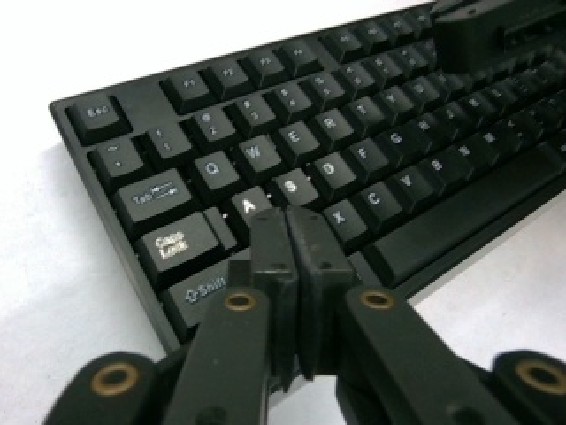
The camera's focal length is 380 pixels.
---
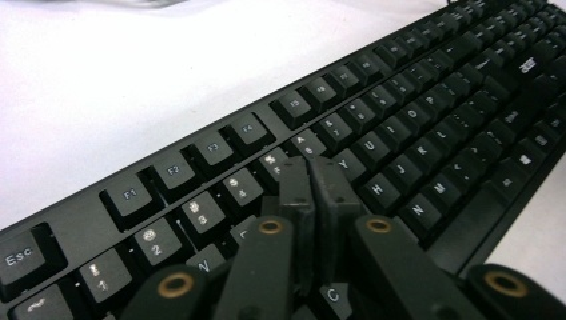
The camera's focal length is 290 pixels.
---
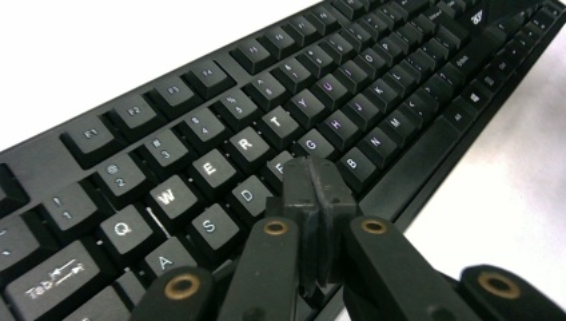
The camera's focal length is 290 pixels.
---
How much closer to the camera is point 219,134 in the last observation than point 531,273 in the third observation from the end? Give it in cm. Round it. 6
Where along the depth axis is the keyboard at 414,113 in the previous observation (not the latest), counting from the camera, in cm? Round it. 16
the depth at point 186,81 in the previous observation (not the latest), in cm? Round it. 17
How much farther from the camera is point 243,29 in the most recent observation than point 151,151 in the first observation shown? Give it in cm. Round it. 5
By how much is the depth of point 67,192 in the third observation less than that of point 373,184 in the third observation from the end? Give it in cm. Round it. 5
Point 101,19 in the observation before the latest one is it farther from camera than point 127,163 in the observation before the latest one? yes
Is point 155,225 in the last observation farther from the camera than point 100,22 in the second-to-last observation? no
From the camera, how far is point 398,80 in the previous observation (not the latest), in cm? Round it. 17
